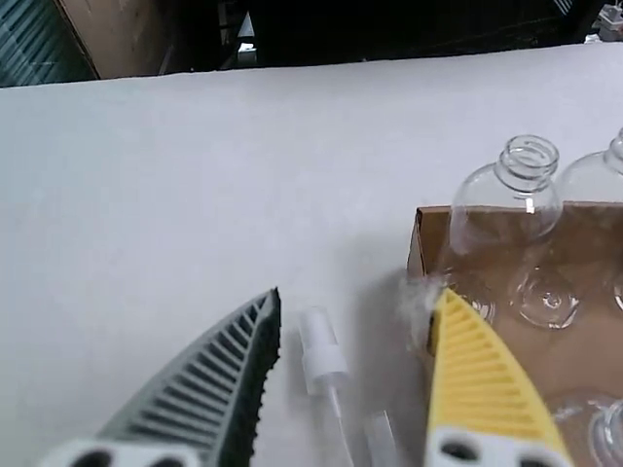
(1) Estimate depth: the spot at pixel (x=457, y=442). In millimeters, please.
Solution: Roughly 86 mm.
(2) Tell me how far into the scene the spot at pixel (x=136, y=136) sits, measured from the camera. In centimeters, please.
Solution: Roughly 31.8 cm.
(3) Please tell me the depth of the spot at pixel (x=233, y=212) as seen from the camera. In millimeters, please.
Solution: Roughly 278 mm.
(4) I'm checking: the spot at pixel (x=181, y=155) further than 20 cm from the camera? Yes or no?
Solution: Yes.
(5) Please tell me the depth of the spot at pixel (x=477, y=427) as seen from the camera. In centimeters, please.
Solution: Roughly 8.9 cm.
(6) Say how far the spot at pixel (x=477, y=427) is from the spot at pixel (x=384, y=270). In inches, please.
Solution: Roughly 6.4 in.
